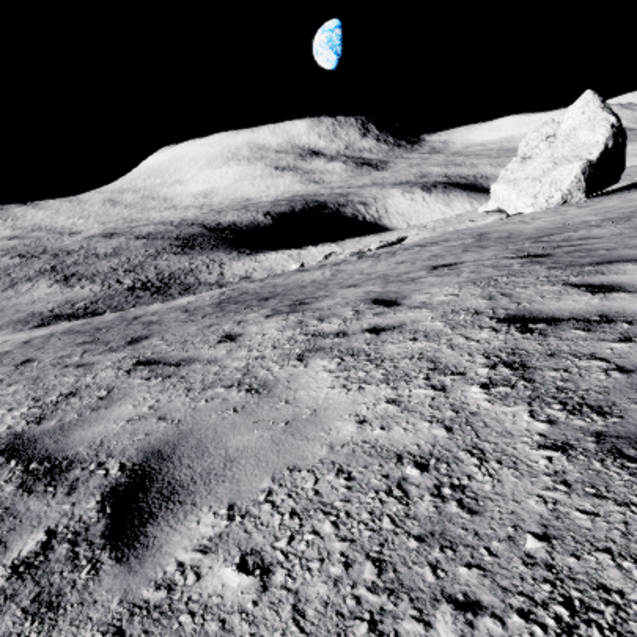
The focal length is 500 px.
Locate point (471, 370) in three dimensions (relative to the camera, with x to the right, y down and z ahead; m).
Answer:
(0.98, 0.33, 3.23)

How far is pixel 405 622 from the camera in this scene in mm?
1498

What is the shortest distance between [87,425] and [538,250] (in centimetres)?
730

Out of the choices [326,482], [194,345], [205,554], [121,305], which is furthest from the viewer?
[121,305]

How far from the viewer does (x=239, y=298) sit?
534 inches

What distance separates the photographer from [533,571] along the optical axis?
5.20 feet

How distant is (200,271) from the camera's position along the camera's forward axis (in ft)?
224

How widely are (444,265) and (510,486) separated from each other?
27.2 ft

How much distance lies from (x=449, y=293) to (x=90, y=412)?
375 cm

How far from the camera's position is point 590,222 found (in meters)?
12.2

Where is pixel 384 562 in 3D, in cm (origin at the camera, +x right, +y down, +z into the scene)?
(22, 82, 174)

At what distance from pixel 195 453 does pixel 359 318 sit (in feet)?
9.64

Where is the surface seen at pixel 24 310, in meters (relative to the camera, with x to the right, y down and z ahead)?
(-32.48, -0.96, 55.88)

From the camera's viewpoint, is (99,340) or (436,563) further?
(99,340)

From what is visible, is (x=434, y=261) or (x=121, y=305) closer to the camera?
(x=434, y=261)

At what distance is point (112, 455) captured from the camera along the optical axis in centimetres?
316

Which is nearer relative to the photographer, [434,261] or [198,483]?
[198,483]

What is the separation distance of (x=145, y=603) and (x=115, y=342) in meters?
7.17

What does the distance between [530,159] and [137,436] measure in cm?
2942

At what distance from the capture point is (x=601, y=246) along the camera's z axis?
730 centimetres

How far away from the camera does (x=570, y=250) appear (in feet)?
24.4

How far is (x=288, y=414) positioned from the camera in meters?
3.26

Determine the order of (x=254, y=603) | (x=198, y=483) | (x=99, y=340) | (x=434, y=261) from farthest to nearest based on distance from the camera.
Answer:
(x=434, y=261) → (x=99, y=340) → (x=198, y=483) → (x=254, y=603)
